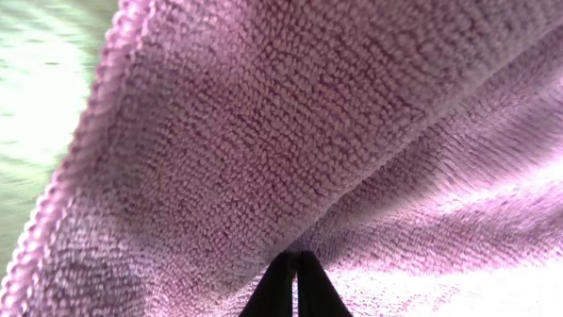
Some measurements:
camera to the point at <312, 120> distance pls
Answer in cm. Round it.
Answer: About 8 cm.
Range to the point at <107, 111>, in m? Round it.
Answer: Close to 0.06 m.
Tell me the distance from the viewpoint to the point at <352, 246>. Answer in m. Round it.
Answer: Around 0.10 m.
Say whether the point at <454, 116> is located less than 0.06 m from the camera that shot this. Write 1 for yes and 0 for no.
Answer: 0
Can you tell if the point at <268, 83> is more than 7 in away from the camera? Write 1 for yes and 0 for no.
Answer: 0
